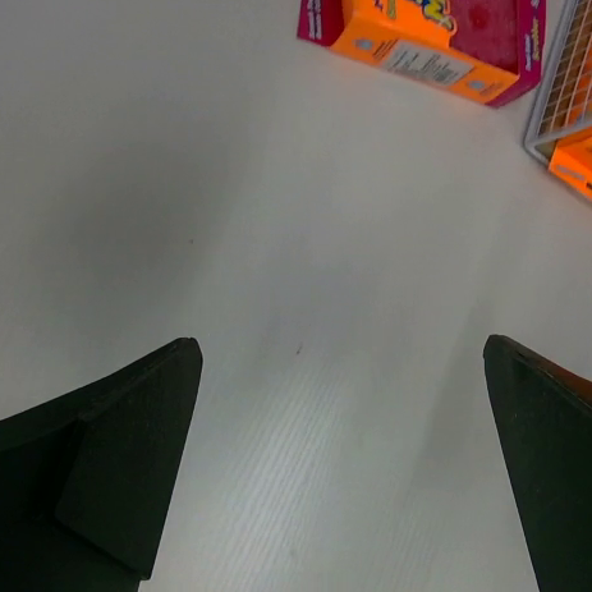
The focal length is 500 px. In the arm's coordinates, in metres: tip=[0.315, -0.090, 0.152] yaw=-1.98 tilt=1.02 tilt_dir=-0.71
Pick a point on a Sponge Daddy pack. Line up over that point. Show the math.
Sponge Daddy pack: at (466, 36)
Going straight down, the gripper lands at: (236, 339)
Gap right in the image ≈ 0.123 m
Gap up in the image ≈ 0.177 m
Image right, in the arm's axes = (cos(yaw), sin(yaw)) = (cos(-1.98), sin(-1.98)) = (-0.398, -0.917)
Image up, in the arm's axes = (-sin(yaw), cos(yaw)) = (0.917, -0.398)
Move = gap right * image right + gap up * image up = 0.123 * (-0.398, -0.917) + 0.177 * (0.917, -0.398) = (0.113, -0.183) m
Goal = tip + move = (0.315, -0.090) + (0.113, -0.183) = (0.428, -0.273) m
Length of the move = sqrt(0.113^2 + (-0.183)^2) = 0.215 m
Lined up to begin with (within 0.02 m)? 0.215 >= 0.02, so no
